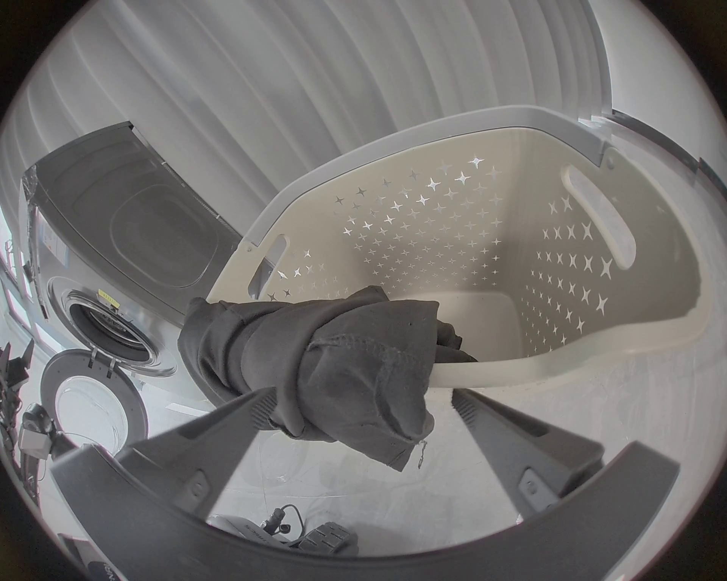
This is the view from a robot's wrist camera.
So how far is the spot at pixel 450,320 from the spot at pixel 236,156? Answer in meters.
0.770
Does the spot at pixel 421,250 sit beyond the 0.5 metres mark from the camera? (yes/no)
No.
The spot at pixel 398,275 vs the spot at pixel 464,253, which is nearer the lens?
spot at pixel 464,253
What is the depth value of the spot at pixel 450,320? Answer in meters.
0.407
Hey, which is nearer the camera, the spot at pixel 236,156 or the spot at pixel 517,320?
spot at pixel 517,320
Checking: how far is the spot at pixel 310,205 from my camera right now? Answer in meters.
0.298
